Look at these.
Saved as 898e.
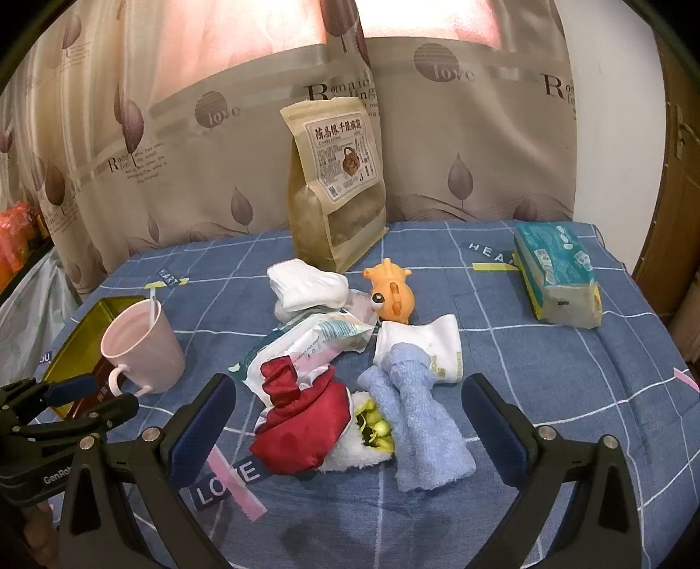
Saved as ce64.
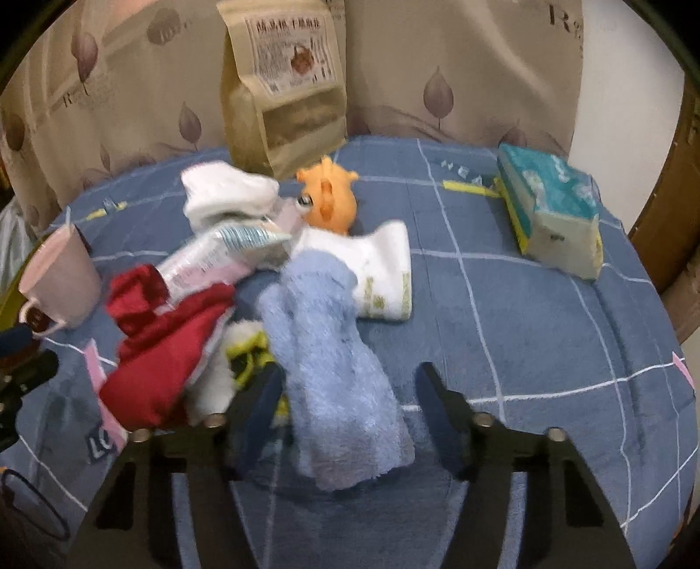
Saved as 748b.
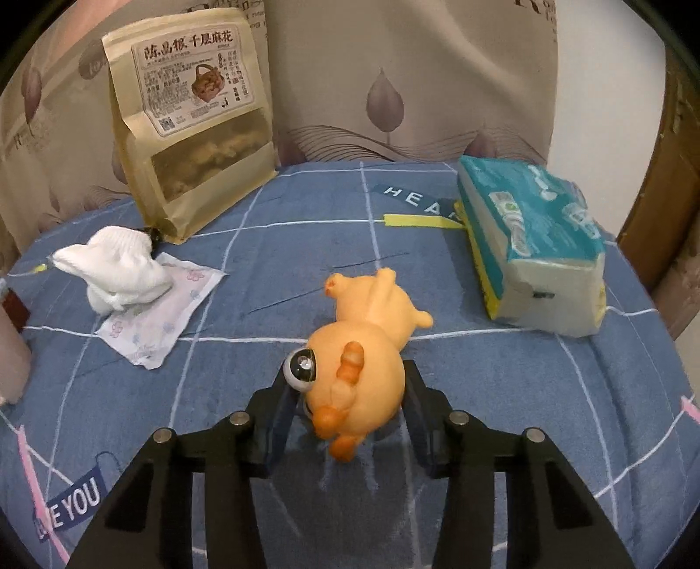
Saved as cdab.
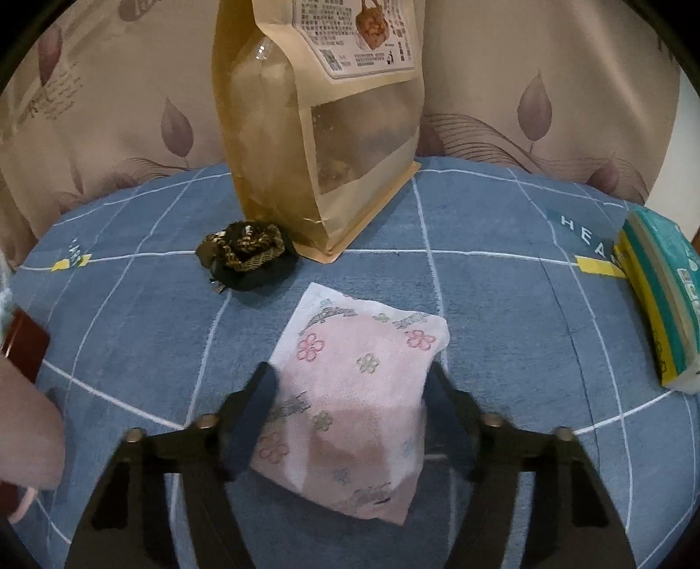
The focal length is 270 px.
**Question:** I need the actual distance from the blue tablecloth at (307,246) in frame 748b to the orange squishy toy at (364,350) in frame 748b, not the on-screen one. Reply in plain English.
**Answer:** The Euclidean distance from the blue tablecloth at (307,246) in frame 748b to the orange squishy toy at (364,350) in frame 748b measures 14 centimeters.

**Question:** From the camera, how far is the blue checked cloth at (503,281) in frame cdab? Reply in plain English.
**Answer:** The camera is separated from the blue checked cloth at (503,281) in frame cdab by 15 centimeters.

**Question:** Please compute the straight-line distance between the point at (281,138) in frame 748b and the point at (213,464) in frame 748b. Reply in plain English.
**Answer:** The estimated distance from the point at (213,464) in frame 748b to the point at (281,138) in frame 748b is 38 centimeters.

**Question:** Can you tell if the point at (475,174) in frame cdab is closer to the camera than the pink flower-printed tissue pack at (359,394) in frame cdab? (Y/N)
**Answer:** N.

